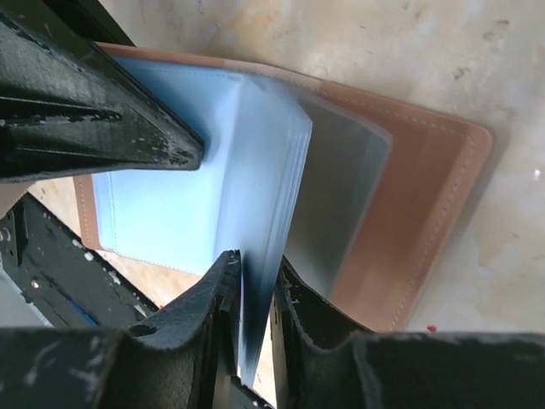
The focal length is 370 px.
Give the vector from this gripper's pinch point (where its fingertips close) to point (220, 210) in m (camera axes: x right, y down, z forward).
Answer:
(-0.015, -0.019, 0.012)

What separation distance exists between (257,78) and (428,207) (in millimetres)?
76

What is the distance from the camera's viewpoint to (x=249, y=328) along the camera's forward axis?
0.402ft

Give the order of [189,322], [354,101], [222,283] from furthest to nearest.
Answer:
[354,101] > [222,283] > [189,322]

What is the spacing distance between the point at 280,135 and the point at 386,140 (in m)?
0.040

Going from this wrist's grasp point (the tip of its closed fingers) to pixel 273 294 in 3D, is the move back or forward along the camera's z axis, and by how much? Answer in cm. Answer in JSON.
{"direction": "back", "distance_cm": 3.6}

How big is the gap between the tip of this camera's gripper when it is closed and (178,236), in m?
0.046

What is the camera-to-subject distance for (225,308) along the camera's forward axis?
90mm

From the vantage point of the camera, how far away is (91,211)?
179mm

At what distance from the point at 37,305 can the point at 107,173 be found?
0.838 feet

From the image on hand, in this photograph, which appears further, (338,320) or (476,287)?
(476,287)

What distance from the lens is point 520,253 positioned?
0.114m

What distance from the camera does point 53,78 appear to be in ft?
0.364

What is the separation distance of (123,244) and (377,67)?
0.144 metres

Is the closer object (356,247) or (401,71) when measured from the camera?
(401,71)

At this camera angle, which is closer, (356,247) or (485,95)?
(485,95)

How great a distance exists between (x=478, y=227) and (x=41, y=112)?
14.6 centimetres

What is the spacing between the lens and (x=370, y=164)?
0.430ft

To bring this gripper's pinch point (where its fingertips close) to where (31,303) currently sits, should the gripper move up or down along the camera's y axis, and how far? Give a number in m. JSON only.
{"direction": "down", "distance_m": 0.077}

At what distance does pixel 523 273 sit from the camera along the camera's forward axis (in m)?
0.115

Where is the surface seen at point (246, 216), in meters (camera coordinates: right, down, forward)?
(-0.010, 0.004, 0.134)

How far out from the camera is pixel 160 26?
0.569 ft

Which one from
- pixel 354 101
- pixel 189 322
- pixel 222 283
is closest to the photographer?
pixel 189 322

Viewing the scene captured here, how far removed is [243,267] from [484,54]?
10.1 cm

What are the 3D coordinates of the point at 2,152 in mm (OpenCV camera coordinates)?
(-95, -18, 126)

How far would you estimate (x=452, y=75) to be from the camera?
112 mm

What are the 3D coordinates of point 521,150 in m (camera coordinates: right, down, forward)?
(0.072, -0.016, 0.107)
